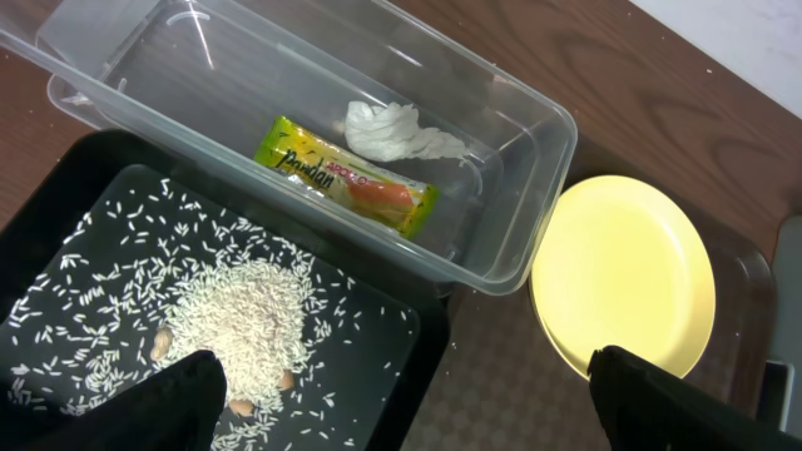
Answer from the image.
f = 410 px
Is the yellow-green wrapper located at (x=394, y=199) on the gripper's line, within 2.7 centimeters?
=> No
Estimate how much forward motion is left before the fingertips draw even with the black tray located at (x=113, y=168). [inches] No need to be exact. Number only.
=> 8
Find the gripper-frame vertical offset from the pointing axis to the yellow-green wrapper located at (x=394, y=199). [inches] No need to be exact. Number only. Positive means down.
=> 2
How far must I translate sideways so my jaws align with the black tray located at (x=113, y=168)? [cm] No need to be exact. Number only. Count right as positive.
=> -20
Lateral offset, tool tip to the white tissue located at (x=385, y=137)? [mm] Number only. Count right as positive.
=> -14
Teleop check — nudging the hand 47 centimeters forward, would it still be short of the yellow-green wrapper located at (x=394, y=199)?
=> No
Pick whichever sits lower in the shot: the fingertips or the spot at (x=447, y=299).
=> The fingertips
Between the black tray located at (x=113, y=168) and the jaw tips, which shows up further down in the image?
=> The jaw tips
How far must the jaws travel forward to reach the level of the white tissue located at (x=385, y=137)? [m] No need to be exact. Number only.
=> 0.23
